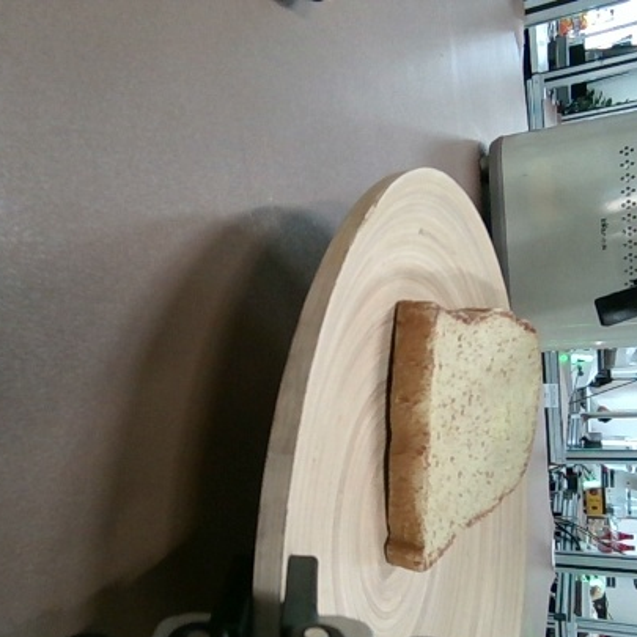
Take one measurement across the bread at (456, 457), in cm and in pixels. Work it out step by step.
True size ≈ 10.6 cm
Edge pixels: (448, 546), (471, 308)
Size in the image = sqrt((471 - 448)^2 + (546 - 308)^2) = 239 px
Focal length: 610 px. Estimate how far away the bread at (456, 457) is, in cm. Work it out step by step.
Distance from the camera = focal length * true size / size in the image = 610 * 10.6 / 239 = 27.1 cm
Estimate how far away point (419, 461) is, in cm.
24.9
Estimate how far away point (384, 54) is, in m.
0.360
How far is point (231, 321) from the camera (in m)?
0.196
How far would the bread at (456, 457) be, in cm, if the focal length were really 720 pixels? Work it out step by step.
Distance from the camera = focal length * true size / size in the image = 720 * 10.6 / 239 = 31.9 cm
